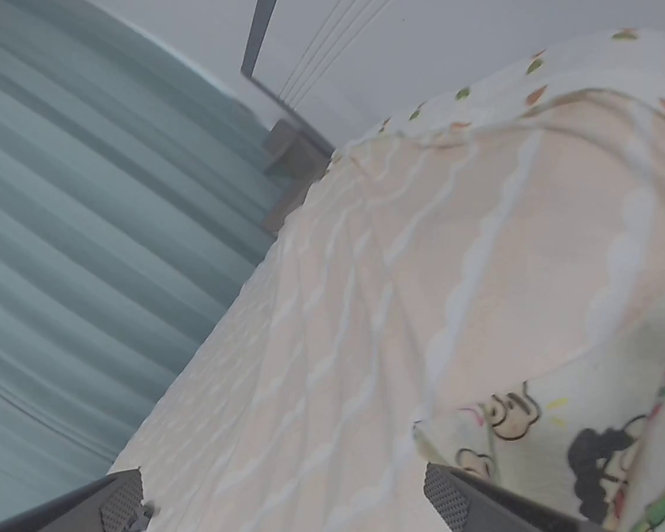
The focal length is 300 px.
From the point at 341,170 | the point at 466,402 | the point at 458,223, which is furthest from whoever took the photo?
the point at 341,170

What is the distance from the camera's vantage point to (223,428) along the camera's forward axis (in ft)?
1.491

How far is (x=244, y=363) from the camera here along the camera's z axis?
56.1cm

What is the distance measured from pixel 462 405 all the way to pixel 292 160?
3.647 ft

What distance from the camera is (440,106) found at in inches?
15.45

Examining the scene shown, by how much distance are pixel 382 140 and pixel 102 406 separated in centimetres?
152.9

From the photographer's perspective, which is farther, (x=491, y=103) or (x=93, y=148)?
(x=93, y=148)

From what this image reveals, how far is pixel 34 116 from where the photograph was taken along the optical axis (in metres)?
0.836

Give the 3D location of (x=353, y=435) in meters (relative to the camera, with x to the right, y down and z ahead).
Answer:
(0.023, 0.146, 0.241)

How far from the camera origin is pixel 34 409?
89.4 centimetres

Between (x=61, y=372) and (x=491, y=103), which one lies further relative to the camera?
(x=61, y=372)

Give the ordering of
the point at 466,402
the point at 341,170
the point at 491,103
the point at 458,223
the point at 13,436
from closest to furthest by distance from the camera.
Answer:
the point at 466,402 → the point at 458,223 → the point at 491,103 → the point at 341,170 → the point at 13,436

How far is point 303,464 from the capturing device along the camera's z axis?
26.4 centimetres

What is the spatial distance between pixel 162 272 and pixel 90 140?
2.082 ft

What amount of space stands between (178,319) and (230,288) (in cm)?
27.0

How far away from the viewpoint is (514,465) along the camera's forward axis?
11.4 cm

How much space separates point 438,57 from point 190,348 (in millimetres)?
1300

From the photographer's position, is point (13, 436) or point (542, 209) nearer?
point (542, 209)

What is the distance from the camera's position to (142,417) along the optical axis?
113.8 cm

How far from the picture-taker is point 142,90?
1053 mm

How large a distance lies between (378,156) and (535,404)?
372 mm

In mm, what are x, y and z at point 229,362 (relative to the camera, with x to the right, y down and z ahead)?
(-229, 215, 633)

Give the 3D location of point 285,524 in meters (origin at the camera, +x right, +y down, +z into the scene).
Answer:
(-0.035, 0.244, 0.223)
